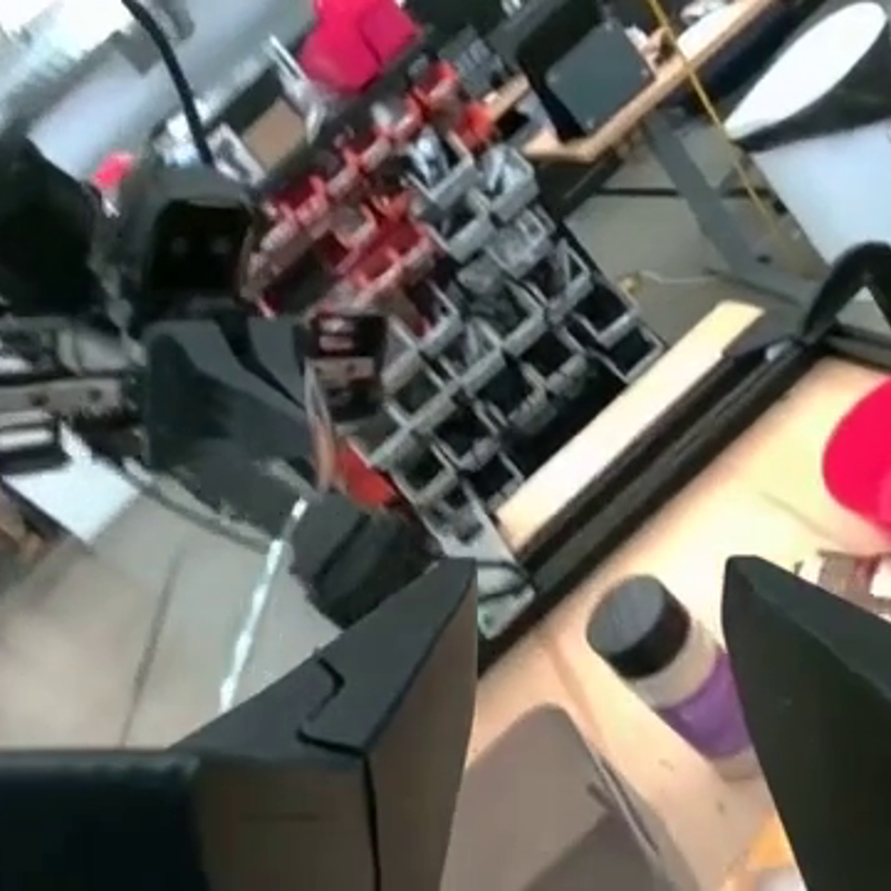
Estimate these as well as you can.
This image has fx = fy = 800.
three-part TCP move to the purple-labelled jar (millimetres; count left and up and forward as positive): -49, -149, +203
